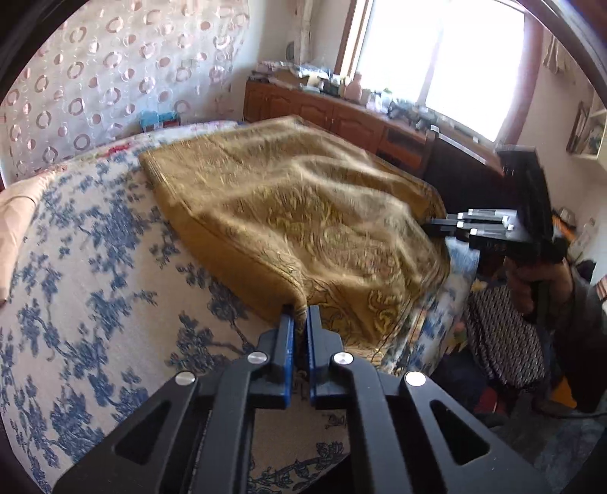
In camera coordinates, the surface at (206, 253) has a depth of 15 cm.
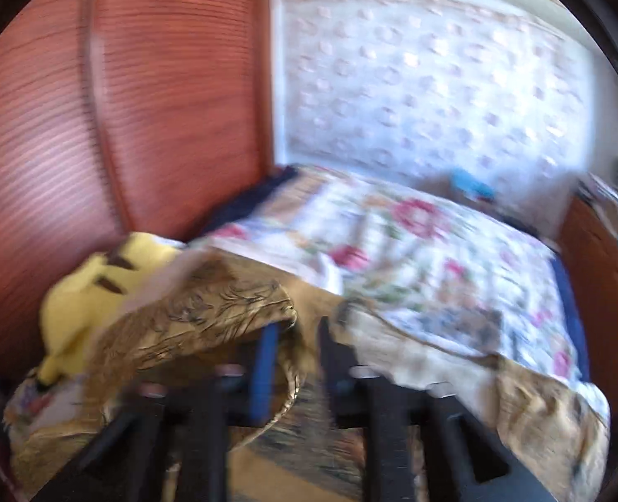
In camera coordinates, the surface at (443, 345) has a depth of 23 cm.
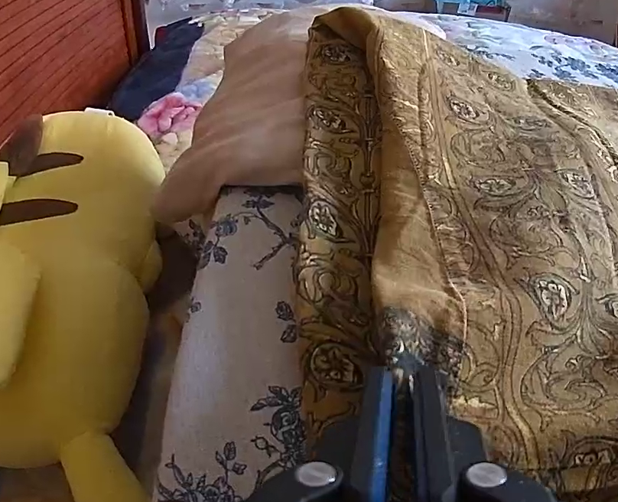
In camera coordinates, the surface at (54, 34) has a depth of 72 cm.
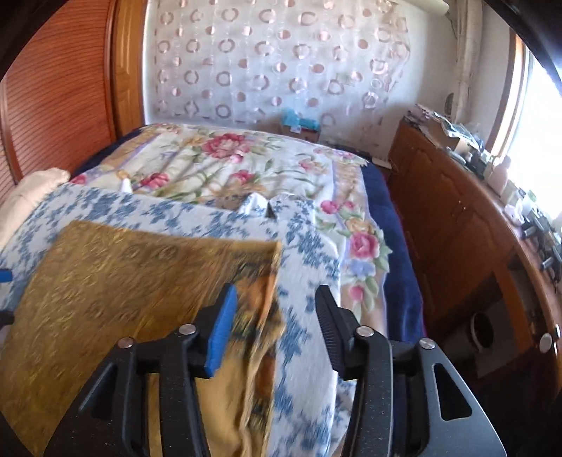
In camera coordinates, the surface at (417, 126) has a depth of 126 cm.
